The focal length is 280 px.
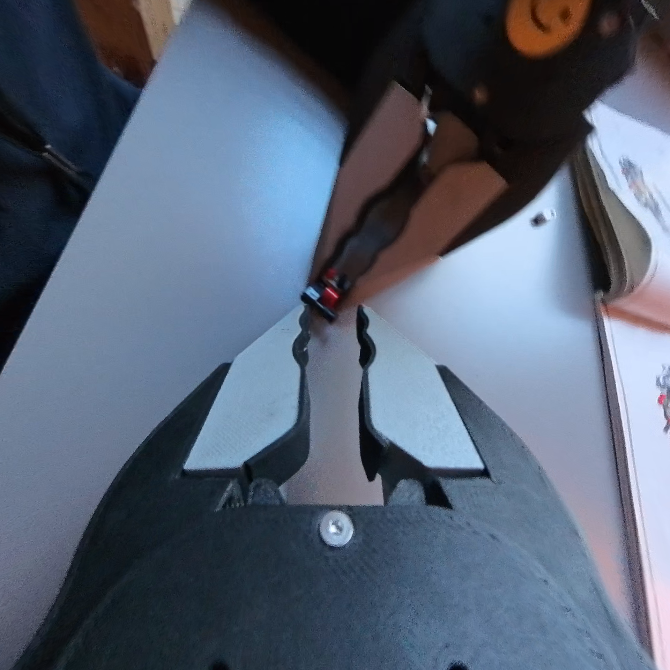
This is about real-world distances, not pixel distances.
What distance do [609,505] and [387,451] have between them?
228 mm

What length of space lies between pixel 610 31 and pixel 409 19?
73 mm

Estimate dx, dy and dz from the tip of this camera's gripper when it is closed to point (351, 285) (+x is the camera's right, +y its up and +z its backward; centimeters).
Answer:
(0.9, 1.3, -0.2)

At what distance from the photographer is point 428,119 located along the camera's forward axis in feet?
0.499

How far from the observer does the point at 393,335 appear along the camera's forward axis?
110 mm

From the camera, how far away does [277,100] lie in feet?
0.675

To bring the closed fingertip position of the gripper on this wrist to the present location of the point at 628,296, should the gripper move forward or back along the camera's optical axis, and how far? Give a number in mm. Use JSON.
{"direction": "forward", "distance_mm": 65}

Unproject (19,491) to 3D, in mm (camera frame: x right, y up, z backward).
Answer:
(-130, -64, -116)

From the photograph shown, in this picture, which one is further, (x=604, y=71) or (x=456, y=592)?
(x=604, y=71)

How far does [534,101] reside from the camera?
110mm

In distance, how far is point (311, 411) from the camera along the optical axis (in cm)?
15.5

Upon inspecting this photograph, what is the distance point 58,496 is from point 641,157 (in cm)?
55.5

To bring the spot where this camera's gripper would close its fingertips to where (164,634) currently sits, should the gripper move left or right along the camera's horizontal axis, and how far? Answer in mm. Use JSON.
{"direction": "left", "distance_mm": 23}

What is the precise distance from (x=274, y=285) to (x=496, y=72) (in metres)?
0.137

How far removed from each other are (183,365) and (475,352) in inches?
7.14

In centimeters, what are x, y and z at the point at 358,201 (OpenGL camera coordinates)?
(1.2, 6.7, -14.1)

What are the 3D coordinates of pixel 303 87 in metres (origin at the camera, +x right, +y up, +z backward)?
(-0.024, 0.190, -0.216)

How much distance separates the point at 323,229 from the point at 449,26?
3.65 inches

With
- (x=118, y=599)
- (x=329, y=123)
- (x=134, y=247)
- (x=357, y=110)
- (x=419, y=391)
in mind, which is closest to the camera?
(x=118, y=599)

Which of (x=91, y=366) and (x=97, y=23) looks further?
(x=97, y=23)

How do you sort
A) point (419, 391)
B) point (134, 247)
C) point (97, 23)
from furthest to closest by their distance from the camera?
point (97, 23) > point (134, 247) > point (419, 391)

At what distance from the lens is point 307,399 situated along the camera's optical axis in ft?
0.289

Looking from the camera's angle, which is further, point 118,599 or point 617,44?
point 617,44

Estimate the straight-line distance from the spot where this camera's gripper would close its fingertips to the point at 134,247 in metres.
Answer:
0.114

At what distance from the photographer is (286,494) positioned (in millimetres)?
142

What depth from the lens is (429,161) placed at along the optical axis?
0.154 m

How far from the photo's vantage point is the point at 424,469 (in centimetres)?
6.3
